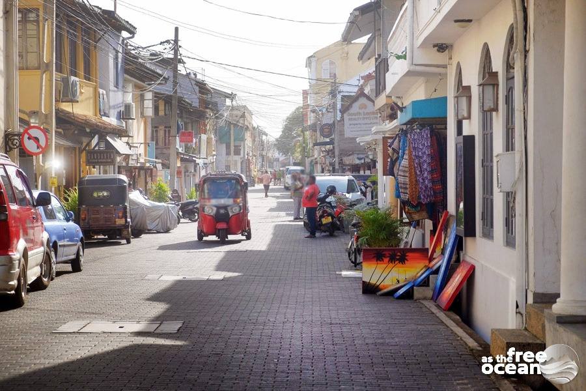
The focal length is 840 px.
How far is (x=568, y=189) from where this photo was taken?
680 centimetres

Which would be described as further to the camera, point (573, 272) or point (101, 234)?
point (101, 234)

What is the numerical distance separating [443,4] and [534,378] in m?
6.12

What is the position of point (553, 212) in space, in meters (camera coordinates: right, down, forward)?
(2.44, 0.16, 7.89)

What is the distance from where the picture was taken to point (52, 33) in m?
21.1

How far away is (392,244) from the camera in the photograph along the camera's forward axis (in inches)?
589

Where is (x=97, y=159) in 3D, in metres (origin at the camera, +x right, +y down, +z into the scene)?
(-7.07, -1.28, 30.42)

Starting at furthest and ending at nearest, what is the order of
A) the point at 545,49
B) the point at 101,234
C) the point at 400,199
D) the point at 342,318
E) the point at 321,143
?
the point at 321,143, the point at 101,234, the point at 400,199, the point at 342,318, the point at 545,49

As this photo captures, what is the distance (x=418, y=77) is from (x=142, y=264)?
23.4 ft

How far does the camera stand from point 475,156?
1156 centimetres

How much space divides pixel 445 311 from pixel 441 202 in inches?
151

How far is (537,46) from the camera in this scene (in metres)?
7.96

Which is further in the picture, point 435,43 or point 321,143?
point 321,143

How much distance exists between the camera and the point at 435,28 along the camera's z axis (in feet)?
40.4

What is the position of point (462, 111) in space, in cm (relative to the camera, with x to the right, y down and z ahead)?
(244, -121, 1210)

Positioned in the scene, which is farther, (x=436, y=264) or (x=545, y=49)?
(x=436, y=264)

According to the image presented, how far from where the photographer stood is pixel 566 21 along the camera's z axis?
691 centimetres

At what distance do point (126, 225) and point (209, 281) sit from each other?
30.4 feet

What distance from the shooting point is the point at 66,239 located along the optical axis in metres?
15.6

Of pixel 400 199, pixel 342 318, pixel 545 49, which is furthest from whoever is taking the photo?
pixel 400 199

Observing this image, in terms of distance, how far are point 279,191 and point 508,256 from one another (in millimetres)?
69197

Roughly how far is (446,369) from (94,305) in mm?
5853

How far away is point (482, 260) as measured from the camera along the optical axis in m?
11.1
